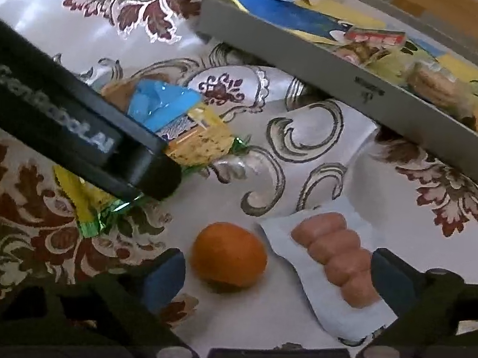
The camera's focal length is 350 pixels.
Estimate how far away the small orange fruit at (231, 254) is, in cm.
17.5
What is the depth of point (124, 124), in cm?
9.7
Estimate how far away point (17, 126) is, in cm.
7.0
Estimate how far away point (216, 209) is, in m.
0.21
